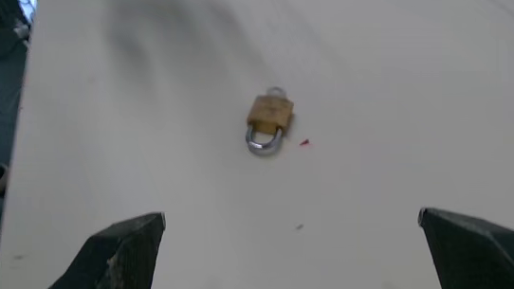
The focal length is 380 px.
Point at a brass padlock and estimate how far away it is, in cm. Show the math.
Pixel: (271, 113)
Edge pixels: (250, 113), (287, 128)
Size in the image = sqrt((287 - 250)**2 + (128 - 113)**2) = 40 px
True size ~ 2.3 cm
Distance = focal length * true size / size in the image = 380 * 2.3 / 40 = 21.8 cm
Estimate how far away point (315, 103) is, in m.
0.229
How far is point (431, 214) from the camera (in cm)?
9.7
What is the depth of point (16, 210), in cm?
18.9
